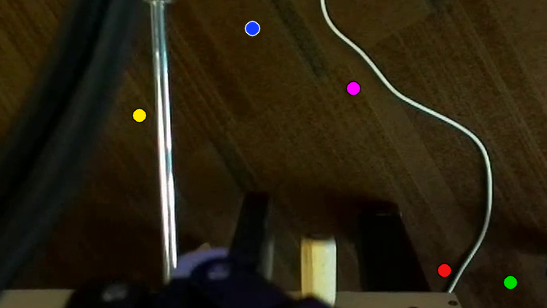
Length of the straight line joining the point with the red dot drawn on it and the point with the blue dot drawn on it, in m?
0.8 m
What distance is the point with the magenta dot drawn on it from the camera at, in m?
1.4 m
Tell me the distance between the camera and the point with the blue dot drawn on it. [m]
1.4 m
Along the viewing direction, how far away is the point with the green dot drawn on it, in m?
1.5 m
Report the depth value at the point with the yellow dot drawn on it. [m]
1.4 m
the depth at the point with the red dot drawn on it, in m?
1.5 m
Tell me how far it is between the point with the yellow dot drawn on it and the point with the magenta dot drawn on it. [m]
0.5 m
